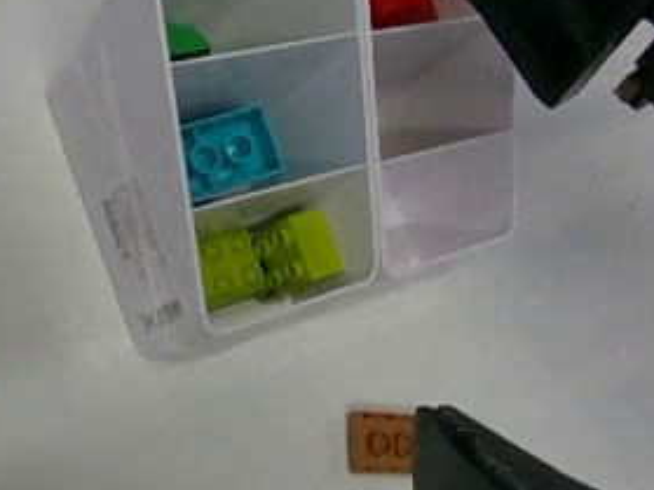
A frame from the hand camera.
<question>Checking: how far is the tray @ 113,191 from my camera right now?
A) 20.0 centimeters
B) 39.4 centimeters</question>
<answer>B</answer>
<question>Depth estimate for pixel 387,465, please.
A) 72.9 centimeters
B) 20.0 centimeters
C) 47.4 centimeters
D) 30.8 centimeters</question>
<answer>C</answer>
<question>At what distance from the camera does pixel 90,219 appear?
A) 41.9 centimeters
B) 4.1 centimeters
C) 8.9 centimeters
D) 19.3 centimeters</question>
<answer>A</answer>
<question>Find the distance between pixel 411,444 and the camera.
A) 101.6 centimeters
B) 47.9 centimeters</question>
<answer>B</answer>
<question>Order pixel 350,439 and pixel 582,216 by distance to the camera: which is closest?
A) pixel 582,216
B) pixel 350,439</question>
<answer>B</answer>
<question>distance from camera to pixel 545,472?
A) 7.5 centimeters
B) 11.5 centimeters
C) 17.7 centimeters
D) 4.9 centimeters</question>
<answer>B</answer>
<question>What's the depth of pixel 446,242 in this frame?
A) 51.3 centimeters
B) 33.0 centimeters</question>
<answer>A</answer>
